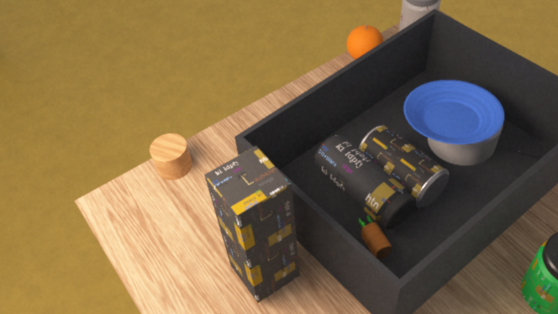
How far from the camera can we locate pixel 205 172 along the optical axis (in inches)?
34.33

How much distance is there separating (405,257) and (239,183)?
284 mm

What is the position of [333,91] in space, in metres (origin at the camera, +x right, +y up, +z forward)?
(0.080, 0.098, 0.830)

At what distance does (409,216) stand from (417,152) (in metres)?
0.091

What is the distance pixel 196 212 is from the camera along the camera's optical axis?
2.702ft

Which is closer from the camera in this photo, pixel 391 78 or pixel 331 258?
pixel 331 258

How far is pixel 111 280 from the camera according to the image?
180.8cm

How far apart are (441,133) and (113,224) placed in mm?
500

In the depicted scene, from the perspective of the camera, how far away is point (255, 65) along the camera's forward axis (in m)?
2.439

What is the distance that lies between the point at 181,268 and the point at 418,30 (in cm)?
51.6

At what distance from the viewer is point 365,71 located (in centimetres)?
85.8

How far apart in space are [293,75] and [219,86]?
0.318 m

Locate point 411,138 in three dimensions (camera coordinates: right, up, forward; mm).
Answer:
(209, 30, 882)

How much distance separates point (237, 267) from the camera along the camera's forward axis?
71.9 centimetres

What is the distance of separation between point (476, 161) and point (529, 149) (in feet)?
0.293

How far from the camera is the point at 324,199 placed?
2.685 feet

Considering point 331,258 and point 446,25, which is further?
point 446,25

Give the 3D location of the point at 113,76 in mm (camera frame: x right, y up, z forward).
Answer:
(-734, 355, 2465)

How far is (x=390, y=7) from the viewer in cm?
263.4

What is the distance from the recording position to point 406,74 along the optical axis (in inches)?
37.21
